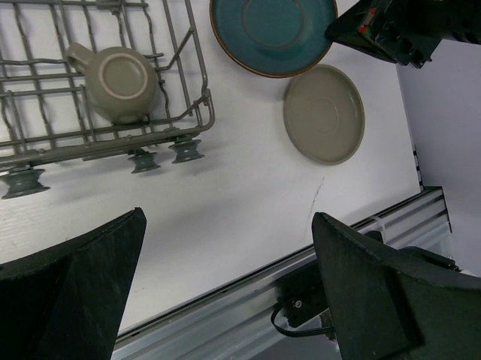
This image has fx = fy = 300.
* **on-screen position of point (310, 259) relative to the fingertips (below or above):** below
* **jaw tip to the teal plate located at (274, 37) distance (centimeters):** 25.3
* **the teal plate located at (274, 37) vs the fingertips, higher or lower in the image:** higher
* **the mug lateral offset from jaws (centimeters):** 9.8 to the left
